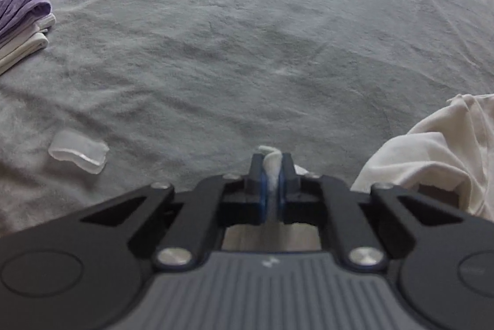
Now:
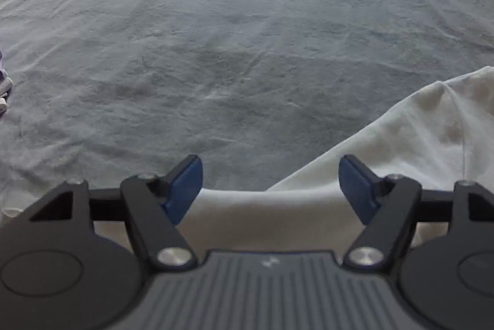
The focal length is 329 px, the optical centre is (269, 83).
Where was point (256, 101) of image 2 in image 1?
[324, 83]
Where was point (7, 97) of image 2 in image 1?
[47, 33]
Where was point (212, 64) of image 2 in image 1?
[281, 43]
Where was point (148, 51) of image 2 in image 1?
[214, 19]
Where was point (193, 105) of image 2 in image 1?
[266, 77]
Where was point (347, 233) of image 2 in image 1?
hidden
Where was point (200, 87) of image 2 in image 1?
[270, 61]
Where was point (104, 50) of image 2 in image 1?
[165, 8]
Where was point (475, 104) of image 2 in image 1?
[492, 120]
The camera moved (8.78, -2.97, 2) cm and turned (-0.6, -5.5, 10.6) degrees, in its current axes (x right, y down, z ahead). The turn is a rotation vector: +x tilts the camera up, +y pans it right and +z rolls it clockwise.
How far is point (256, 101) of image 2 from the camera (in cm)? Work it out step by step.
In image 1: (324, 83)
Lens distortion: small
Corrected for the turn = (324, 83) rotated by (0.6, 5.5, -10.6) degrees = (356, 66)
Shift in x = 356 − 256 = 100 px
Pixels from centre = 356 − 269 = 87 px
Depth = (focal length × move right − pixels from centre × move ahead) / shift = (329 × 8.78 − 87 × 2) / 100 = (2888.62 − 174) / 100 = 2714.62 / 100 = 27.1 cm
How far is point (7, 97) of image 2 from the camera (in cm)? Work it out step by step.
In image 1: (47, 33)
Lens distortion: too large to triangulate
Depth by eye ≈ 28.6 cm
